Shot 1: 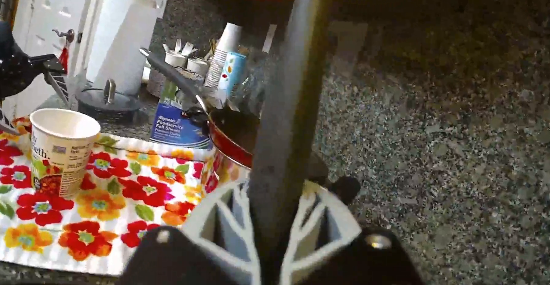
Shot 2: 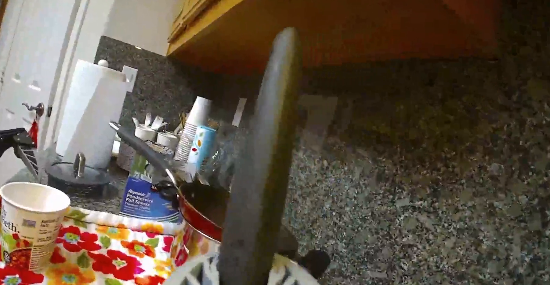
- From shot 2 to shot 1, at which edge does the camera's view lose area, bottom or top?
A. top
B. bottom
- A
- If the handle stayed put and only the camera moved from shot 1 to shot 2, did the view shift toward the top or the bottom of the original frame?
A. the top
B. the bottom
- A
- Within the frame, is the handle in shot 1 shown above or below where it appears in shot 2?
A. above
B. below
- A
